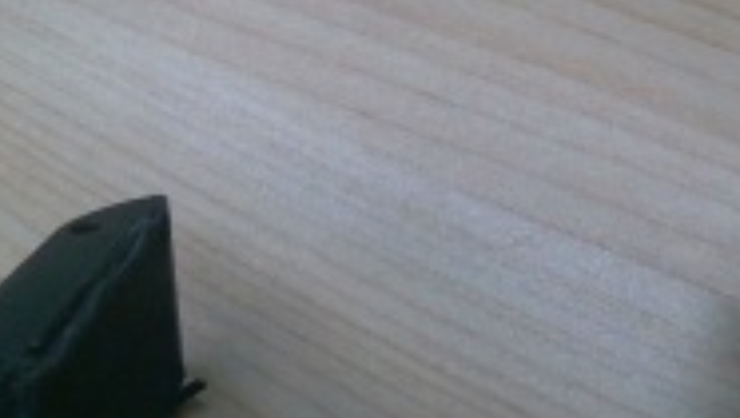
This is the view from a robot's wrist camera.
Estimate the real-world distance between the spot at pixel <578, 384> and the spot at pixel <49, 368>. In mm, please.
about 64 mm
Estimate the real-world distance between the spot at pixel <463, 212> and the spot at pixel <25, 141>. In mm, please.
about 62 mm
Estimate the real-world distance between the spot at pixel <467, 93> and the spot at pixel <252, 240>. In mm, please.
about 37 mm
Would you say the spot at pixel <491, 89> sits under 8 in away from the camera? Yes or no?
yes
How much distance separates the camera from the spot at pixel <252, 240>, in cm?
about 11.4 cm
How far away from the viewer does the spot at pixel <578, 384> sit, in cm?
about 10.4 cm
